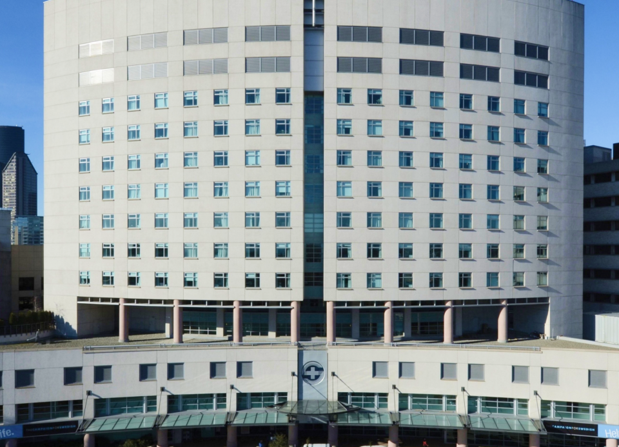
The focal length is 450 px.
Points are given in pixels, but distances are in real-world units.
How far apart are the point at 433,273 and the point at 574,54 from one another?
31.2m

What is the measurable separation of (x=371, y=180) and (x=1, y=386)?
127ft

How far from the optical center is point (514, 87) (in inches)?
1956

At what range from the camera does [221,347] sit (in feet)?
141

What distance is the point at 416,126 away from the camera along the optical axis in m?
47.3

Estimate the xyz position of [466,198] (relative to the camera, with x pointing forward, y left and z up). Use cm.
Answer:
(4777, -1652, 257)

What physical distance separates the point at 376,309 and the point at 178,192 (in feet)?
80.5

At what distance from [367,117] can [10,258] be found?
1733 inches

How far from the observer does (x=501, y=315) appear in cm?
4845

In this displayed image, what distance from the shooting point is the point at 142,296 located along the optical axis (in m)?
47.9

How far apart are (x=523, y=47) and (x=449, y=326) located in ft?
103

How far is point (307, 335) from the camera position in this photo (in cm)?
4946

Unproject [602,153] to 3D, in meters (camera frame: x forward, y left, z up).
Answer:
(68.70, -44.33, 10.52)

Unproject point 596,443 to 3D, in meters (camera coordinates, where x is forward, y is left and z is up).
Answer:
(41.12, -26.33, -20.15)

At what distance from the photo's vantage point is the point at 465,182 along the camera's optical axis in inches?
1881

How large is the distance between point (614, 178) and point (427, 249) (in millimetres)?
30895

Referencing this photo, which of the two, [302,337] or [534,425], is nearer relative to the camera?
[534,425]

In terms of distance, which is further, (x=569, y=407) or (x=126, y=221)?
(x=126, y=221)

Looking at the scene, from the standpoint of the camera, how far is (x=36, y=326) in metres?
46.8

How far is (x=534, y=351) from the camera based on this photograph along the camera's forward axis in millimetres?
41750

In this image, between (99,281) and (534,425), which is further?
(99,281)
